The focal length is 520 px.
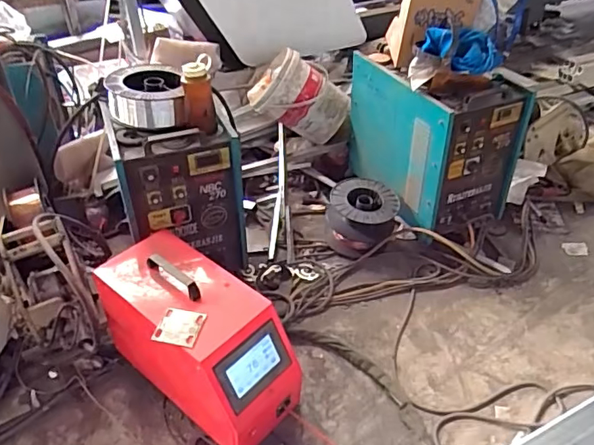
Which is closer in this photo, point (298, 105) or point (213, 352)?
point (213, 352)

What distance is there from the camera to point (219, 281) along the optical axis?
1439 millimetres

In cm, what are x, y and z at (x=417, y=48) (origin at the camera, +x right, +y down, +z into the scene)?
(39.6, -57.1, 171.6)

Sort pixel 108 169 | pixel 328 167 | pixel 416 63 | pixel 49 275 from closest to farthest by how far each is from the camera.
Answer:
1. pixel 49 275
2. pixel 416 63
3. pixel 108 169
4. pixel 328 167

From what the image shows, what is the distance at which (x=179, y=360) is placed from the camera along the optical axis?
1293 millimetres

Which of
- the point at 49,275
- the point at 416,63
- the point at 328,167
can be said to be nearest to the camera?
the point at 49,275

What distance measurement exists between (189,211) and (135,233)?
7.29 inches

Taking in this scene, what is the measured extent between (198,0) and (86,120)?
0.789m

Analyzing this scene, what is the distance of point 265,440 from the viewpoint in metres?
1.453

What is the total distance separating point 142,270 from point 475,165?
117.6cm

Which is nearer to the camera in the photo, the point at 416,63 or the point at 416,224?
the point at 416,63

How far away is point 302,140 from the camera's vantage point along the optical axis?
235.9 cm

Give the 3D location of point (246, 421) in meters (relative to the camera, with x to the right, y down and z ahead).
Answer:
(-0.129, 0.502, 1.318)

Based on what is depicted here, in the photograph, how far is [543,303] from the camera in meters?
1.853

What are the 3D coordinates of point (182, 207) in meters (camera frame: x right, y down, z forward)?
(-0.356, -0.046, 1.621)

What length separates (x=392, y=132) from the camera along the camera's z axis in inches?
77.95

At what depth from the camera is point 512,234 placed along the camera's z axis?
211.5cm

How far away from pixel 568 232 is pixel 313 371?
4.117 ft

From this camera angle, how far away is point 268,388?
1.339m

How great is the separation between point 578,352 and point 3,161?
1950mm

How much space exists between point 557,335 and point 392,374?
0.575 metres

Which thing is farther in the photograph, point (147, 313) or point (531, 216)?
point (531, 216)

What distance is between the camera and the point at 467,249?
2.002 metres
